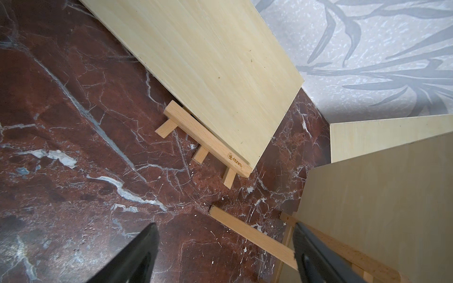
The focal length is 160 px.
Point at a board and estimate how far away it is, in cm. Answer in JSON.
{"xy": [206, 45], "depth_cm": 31.3}
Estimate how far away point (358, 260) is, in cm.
22.8
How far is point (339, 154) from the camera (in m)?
0.491
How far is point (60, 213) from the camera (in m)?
0.207
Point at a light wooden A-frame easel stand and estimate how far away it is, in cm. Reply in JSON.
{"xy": [181, 119], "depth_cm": 26.4}
